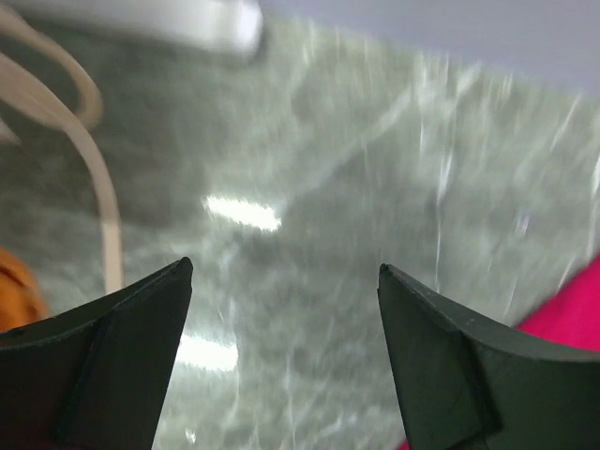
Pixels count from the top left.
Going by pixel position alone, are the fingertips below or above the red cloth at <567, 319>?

above

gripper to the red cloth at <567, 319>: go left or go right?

right

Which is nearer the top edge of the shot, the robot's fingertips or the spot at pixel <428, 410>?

the robot's fingertips

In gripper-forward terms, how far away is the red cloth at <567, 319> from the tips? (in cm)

2.4

